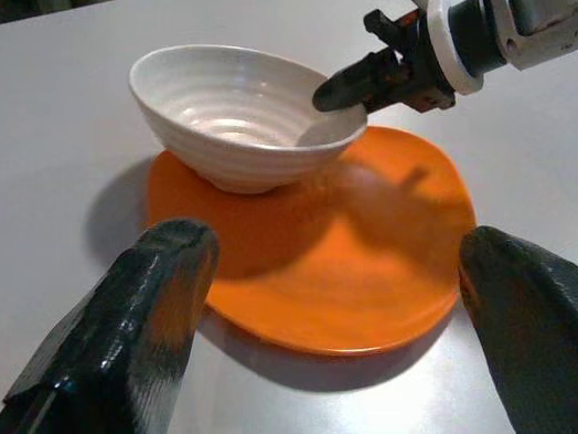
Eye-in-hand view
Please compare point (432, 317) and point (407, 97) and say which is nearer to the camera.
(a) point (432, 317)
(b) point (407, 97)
(a)

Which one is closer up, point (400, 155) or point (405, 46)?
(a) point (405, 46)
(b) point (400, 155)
(a)

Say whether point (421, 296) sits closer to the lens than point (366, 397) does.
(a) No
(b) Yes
(a)

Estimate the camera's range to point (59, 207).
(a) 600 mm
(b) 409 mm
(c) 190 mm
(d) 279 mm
(d)

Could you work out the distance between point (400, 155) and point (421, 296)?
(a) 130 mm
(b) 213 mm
(a)

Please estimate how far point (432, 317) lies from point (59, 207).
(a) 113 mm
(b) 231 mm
(b)

